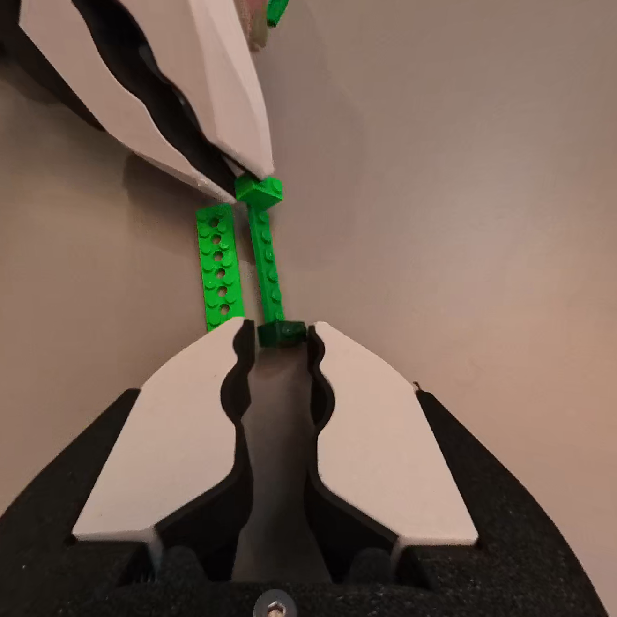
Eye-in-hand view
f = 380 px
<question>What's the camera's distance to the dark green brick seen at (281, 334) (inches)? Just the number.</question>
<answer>5.4</answer>
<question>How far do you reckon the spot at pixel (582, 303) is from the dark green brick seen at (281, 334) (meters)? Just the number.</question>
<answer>0.107</answer>
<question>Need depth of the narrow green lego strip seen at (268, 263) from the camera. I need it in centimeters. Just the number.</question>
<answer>15.2</answer>
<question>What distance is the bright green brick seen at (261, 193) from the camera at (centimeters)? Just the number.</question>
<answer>14.8</answer>
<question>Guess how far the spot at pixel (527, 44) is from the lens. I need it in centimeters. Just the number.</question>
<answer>17.8</answer>
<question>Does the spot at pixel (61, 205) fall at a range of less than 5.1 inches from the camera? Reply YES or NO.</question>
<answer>NO</answer>
